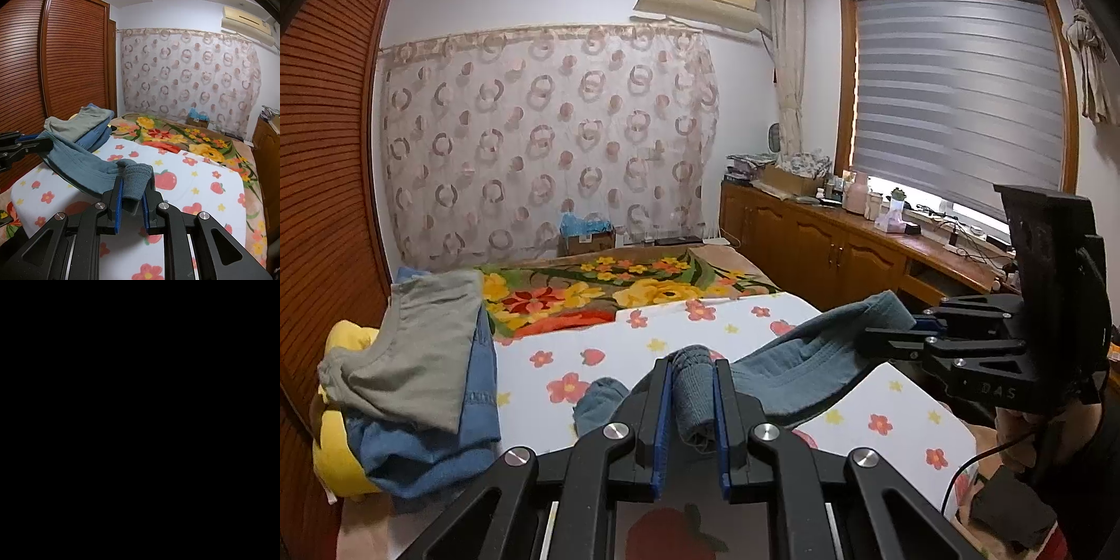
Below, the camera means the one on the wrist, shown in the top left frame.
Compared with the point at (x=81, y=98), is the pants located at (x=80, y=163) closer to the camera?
Yes.
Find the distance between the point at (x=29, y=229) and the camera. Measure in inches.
7.4 inches.
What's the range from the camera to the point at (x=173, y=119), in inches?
83.0 inches.
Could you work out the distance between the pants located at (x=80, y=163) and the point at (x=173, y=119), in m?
2.070 meters.
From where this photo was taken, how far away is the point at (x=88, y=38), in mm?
833 millimeters.
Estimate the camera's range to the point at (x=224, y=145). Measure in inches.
43.0 inches.
